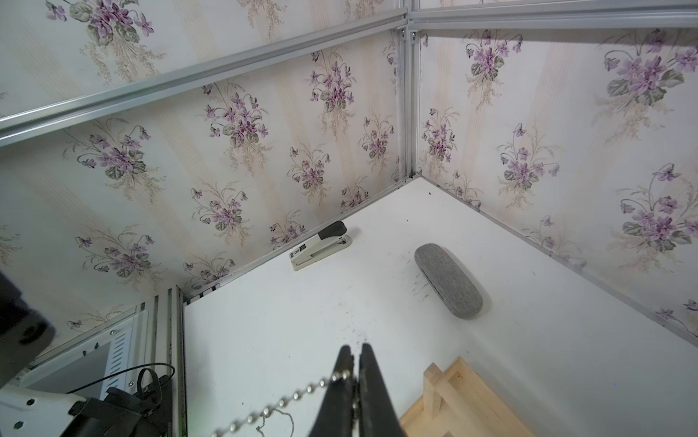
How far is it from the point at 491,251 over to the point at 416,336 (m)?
0.249 m
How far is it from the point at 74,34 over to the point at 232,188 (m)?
0.312 m
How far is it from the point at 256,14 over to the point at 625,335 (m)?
0.798 m
